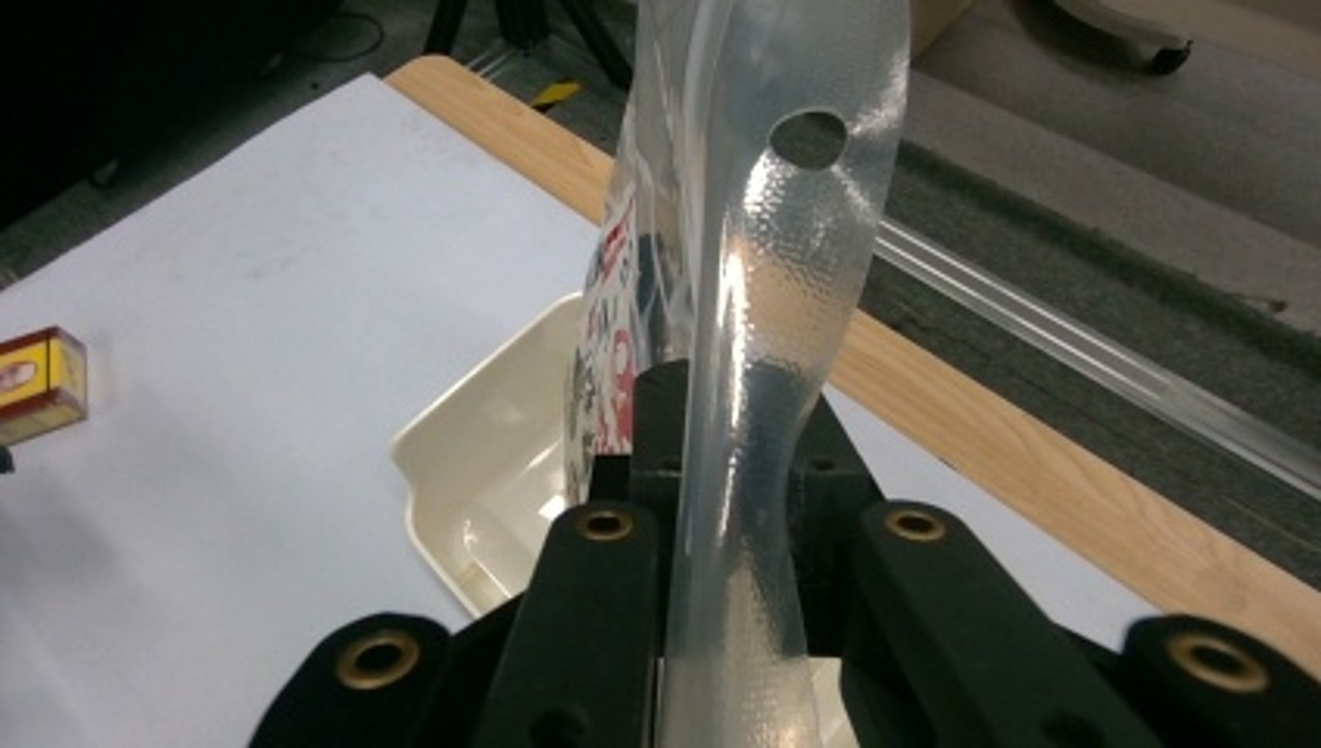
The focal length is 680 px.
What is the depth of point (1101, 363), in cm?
107.3
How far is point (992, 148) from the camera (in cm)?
131.5
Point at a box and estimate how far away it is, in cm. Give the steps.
Pixel: (38, 381)
Endpoints: (43, 328), (43, 434)
Size in the image = 434 - 328 = 106 px
Physical size ~ 6.4 cm
Distance from the camera = focal length * physical size / size in the image = 680 * 6.4 / 106 = 41.1 cm
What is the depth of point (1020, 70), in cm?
142.1
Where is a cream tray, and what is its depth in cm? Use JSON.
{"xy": [481, 469], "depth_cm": 34.9}
